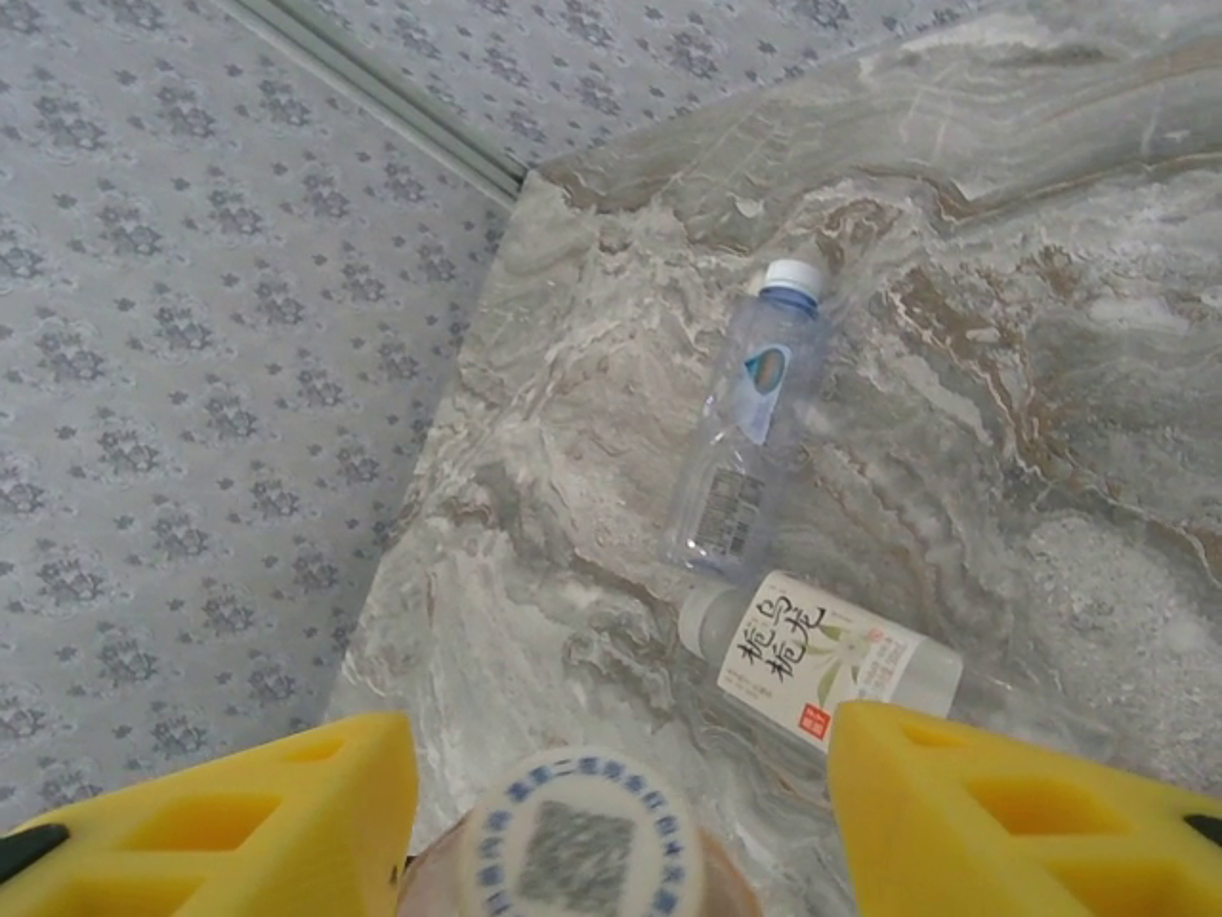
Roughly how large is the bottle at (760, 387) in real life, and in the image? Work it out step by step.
Actual span ≈ 17.5 cm
Opposite edges: (706, 568), (798, 263)
Apparent span = √((798 − 706)² + (568 − 263)²) = 319 px
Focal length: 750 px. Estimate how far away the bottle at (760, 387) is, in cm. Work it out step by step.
Distance = focal length × actual span / apparent span = 750 × 17.5 / 319 = 41.1 cm
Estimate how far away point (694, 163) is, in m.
0.579
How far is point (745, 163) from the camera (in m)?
0.535
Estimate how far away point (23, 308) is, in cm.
57.7
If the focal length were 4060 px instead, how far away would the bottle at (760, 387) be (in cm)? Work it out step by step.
Distance = focal length × actual span / apparent span = 4060 × 17.5 / 319 = 222.7 cm
